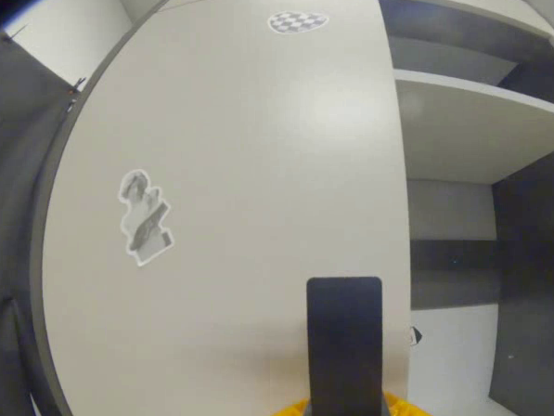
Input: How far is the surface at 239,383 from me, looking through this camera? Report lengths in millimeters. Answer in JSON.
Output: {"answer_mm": 138}
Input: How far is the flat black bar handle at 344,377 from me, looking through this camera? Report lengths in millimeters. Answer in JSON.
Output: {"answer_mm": 92}
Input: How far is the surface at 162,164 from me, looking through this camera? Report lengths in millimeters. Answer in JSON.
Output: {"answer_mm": 184}
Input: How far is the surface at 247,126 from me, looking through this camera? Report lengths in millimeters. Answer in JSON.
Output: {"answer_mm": 183}
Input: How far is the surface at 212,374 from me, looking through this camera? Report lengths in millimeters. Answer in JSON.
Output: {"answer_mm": 141}
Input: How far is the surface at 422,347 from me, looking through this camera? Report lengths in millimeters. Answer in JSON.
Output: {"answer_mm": 362}
